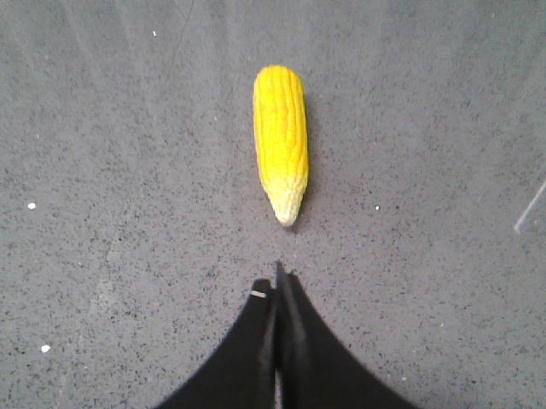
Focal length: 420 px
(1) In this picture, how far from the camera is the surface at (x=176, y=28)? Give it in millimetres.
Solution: 557 mm
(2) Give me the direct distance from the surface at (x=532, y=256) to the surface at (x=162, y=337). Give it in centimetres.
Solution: 29.1 cm
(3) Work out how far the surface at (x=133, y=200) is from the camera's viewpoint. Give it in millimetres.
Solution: 370 mm
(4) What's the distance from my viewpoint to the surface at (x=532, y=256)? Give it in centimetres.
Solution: 33.7 cm
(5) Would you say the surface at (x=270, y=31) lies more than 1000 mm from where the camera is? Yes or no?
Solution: no
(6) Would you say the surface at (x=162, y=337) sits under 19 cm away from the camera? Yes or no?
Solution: no
